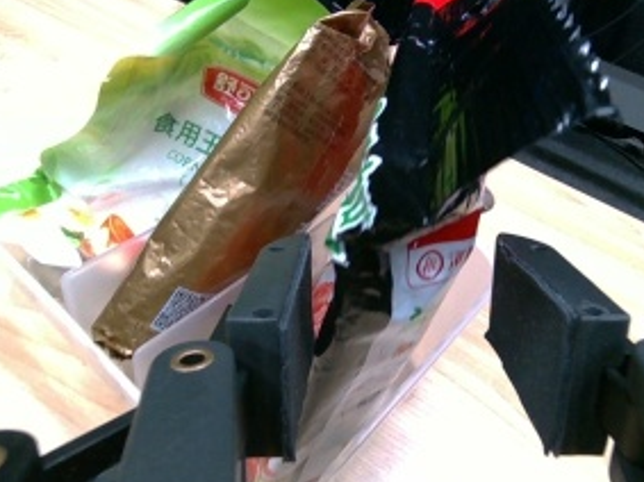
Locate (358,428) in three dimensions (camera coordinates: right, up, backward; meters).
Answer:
(0.011, -0.056, -0.146)

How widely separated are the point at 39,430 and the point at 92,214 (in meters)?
0.103

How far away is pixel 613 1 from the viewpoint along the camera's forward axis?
5.047 ft

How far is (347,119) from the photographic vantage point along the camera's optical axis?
214 millimetres

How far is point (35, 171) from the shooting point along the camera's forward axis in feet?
0.865

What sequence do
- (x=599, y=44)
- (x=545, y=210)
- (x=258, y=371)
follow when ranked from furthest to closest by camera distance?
1. (x=599, y=44)
2. (x=545, y=210)
3. (x=258, y=371)

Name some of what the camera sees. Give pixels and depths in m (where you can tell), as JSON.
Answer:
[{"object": "brown foil pouch", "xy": [267, 171], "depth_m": 0.207}, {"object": "black snack bag", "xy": [472, 92]}, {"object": "green bag", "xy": [162, 103], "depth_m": 0.225}, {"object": "red-and-white packet", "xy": [438, 264], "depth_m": 0.097}]

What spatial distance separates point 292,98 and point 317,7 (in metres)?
0.044

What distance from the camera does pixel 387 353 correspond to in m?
0.113

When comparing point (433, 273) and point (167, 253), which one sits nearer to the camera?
point (433, 273)

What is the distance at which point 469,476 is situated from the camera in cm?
24.2

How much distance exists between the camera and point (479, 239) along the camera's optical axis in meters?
0.372

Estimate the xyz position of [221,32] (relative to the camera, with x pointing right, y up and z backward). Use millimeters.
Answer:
(-41, 86, -207)

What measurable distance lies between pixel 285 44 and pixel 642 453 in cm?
20.1

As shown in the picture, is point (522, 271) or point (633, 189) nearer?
point (522, 271)

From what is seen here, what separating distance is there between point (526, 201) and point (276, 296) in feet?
1.264

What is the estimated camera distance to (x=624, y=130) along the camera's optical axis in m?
1.823

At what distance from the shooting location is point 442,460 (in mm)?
247
